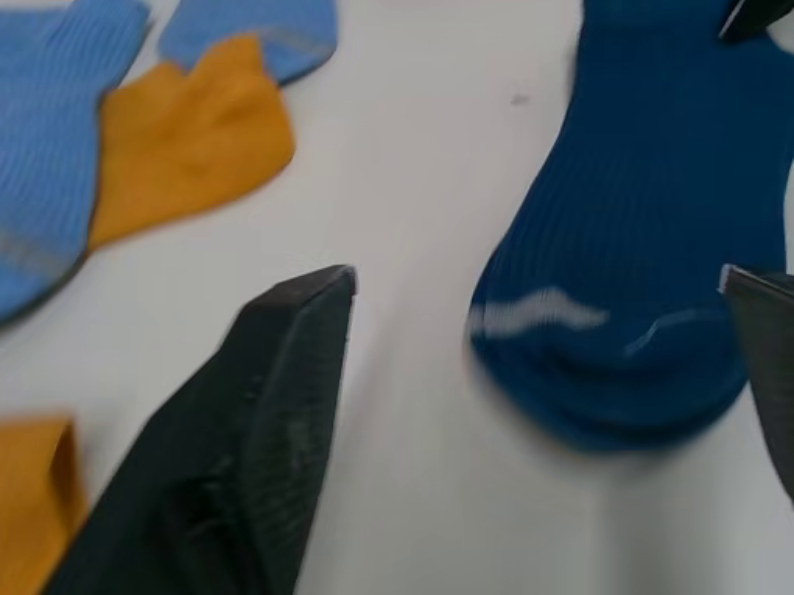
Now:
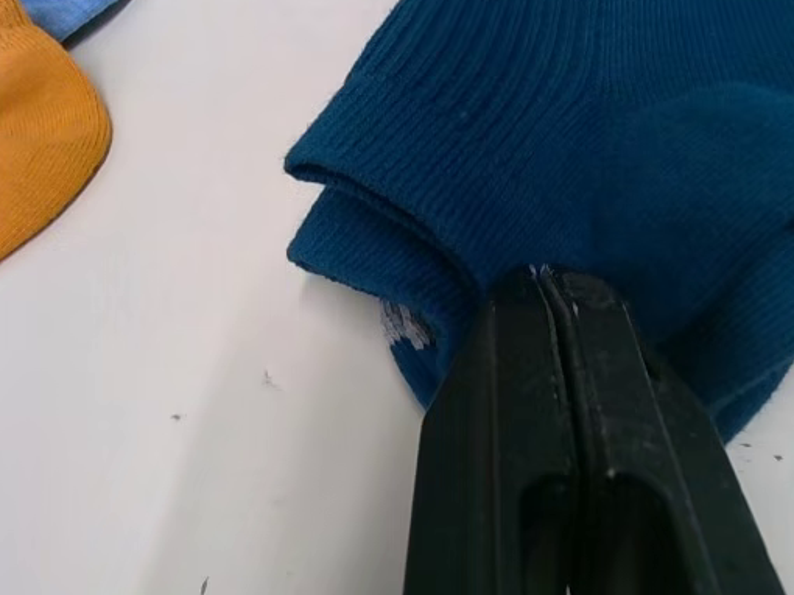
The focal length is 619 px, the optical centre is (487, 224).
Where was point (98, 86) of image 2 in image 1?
[288, 120]
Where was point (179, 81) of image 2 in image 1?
[344, 129]
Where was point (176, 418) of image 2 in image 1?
hidden
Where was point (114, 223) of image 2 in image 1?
[287, 207]
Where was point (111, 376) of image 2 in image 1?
hidden
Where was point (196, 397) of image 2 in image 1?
hidden
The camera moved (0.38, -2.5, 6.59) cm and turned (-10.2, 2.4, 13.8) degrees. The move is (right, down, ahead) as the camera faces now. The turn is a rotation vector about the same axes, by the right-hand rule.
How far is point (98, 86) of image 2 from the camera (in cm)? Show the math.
Match in image 1: (288, 120)
Lens distortion: small
With the camera's turn undone = (288, 120) rotated by (10.2, -2.4, -13.8) degrees = (216, 58)
Disparity in x = 216 - 98 = 118 px
Pixels from centre = 216 - 487 = -271 px
Depth = (focal length · move right - pixels from centre · move ahead) / disparity = (619 · 0.38 - (-271) · 6.59) / 118 = (235.22 - (-1785.89)) / 118 = 2021.11 / 118 = 17.1 cm
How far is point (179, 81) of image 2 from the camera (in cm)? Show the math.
Match in image 1: (344, 129)
Lens distortion: small
With the camera's turn undone = (344, 129) rotated by (10.2, -2.4, -13.8) degrees = (277, 54)
Disparity in x = 277 - 179 = 98 px
Pixels from centre = 277 - 487 = -210 px
Depth = (focal length · move right - pixels from centre · move ahead) / disparity = (619 · 0.38 - (-210) · 6.59) / 98 = (235.22 - (-1383.9)) / 98 = 1619.12 / 98 = 16.5 cm
